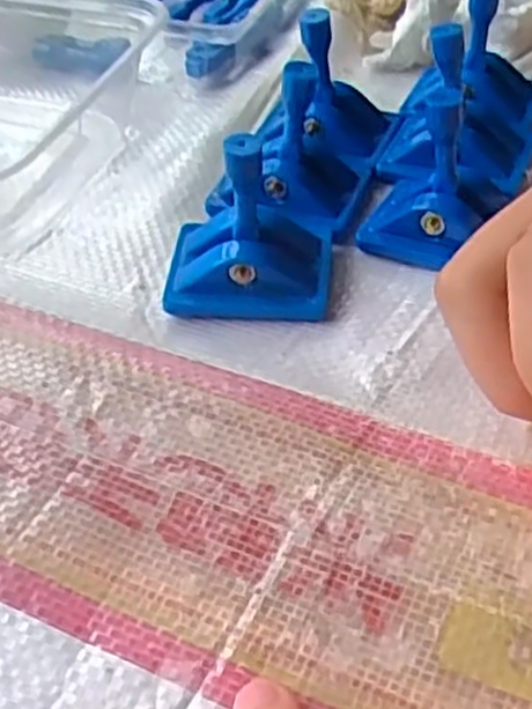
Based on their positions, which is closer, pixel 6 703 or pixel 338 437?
pixel 6 703

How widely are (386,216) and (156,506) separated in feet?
0.362

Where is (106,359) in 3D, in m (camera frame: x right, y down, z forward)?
(-0.040, 0.001, 0.227)

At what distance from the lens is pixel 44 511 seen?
197 millimetres

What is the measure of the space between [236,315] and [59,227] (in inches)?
2.93

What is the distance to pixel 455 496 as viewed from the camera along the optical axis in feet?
0.635

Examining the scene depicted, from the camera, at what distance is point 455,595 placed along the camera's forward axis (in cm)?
17.5

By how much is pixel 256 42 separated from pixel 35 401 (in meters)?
0.192

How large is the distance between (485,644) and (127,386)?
0.102 meters

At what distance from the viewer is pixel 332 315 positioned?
240mm

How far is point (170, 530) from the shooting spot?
0.629 feet

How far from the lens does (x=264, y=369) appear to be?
0.225 m

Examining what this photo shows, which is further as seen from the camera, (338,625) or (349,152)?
(349,152)

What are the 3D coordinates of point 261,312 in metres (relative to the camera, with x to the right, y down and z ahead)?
(-0.001, -0.011, 0.238)

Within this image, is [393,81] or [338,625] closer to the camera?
[338,625]

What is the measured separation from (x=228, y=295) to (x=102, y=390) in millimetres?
43

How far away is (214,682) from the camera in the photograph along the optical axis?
169 millimetres

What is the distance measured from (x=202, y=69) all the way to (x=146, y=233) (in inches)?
3.70

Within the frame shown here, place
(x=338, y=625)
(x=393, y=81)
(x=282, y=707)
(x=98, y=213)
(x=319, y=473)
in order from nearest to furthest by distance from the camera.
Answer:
(x=282, y=707)
(x=338, y=625)
(x=319, y=473)
(x=98, y=213)
(x=393, y=81)

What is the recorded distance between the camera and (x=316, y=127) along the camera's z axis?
11.24 inches

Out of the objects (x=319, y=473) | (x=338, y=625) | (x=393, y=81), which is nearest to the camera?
(x=338, y=625)

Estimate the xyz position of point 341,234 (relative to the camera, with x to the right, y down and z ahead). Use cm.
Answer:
(2.2, -3.5, 26.1)

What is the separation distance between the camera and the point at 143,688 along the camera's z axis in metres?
0.169
